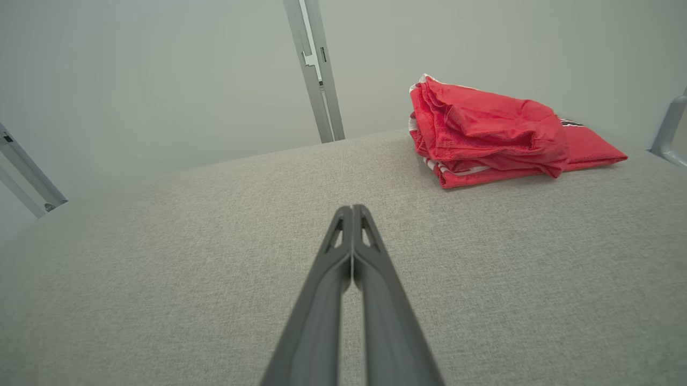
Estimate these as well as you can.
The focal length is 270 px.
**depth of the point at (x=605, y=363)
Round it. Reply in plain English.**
The camera is separated from the point at (x=605, y=363) by 0.15 meters.

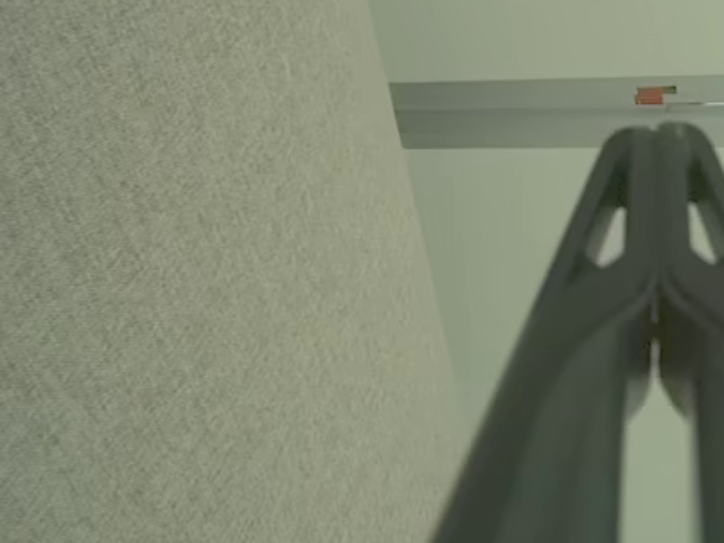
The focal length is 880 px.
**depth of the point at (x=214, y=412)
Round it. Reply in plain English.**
The camera is separated from the point at (x=214, y=412) by 0.31 meters.

